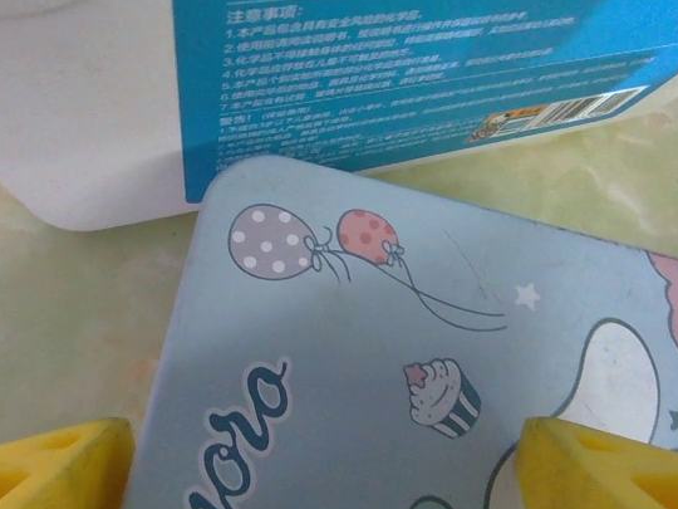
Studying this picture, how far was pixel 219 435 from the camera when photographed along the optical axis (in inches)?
3.24

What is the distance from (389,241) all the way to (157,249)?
0.09 m

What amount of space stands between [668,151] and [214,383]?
0.25 m

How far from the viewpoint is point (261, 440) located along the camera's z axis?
8.4 cm

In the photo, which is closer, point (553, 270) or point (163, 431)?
point (163, 431)

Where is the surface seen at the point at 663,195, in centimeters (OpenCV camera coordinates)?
(14.9, -2.7, 23.1)

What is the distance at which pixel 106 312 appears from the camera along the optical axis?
0.15 m

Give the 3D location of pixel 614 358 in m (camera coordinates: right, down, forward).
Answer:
(0.059, 0.022, 0.106)

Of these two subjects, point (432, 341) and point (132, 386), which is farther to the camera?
point (132, 386)

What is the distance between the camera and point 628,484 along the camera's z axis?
0.07 metres

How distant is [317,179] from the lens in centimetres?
10.5

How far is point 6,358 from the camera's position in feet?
0.47

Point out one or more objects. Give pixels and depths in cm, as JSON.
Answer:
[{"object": "tin", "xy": [332, 334], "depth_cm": 9.3}]

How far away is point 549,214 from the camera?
0.693ft

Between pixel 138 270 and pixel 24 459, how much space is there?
0.09 meters

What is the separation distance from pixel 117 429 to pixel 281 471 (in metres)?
0.03

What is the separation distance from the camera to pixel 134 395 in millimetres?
148
